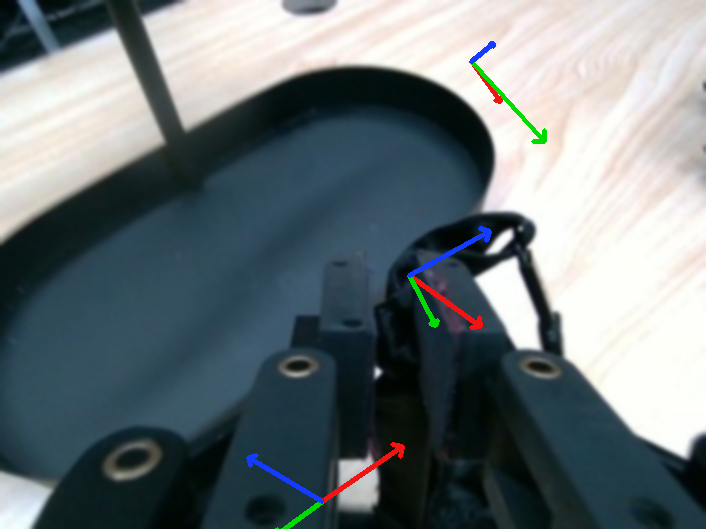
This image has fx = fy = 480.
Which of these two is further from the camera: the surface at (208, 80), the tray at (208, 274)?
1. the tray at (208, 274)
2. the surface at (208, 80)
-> 2
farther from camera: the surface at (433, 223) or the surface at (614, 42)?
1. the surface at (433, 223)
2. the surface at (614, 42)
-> 2
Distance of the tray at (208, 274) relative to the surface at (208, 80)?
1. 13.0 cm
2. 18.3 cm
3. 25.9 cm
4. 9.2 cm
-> 2
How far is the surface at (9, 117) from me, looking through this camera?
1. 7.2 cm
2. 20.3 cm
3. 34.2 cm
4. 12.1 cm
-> 3
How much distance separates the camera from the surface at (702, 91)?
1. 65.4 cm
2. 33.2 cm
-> 2
